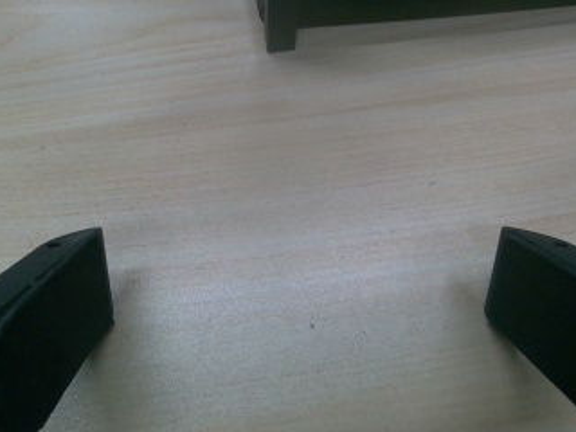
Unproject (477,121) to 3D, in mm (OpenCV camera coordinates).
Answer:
(61, -31, 131)

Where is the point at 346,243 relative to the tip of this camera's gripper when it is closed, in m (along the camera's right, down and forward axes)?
(0.015, 0.000, -0.006)

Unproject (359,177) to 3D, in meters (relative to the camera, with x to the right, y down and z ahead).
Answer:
(0.021, -0.012, 0.118)

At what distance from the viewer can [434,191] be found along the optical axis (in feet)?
0.387

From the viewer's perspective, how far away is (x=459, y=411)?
0.092m

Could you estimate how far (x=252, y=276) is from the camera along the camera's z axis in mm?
102

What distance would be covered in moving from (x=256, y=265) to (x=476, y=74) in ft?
0.339

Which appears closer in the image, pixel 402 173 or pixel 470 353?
pixel 470 353

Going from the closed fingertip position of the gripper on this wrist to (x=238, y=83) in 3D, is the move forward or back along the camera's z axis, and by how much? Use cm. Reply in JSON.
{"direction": "forward", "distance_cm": 1.8}

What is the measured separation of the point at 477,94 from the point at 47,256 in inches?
5.37

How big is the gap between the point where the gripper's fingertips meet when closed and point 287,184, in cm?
1.7

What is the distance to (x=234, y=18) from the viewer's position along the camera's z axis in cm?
14.7

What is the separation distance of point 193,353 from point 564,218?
109 millimetres

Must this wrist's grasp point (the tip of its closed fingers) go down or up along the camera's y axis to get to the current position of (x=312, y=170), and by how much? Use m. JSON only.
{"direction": "up", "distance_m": 0.021}

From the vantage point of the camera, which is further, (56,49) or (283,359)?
(56,49)

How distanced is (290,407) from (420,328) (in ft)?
0.122

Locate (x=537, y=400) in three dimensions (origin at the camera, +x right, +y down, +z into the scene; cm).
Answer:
(5.7, 4.3, 9.4)

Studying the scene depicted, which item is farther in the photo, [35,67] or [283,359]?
[35,67]

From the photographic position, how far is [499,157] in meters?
0.125

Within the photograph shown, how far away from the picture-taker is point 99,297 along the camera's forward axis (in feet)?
0.256

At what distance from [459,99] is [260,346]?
103 mm

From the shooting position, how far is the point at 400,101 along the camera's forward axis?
0.436 ft

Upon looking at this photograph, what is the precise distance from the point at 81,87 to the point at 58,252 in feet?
0.269

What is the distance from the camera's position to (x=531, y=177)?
12.2 cm

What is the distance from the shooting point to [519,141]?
128 millimetres
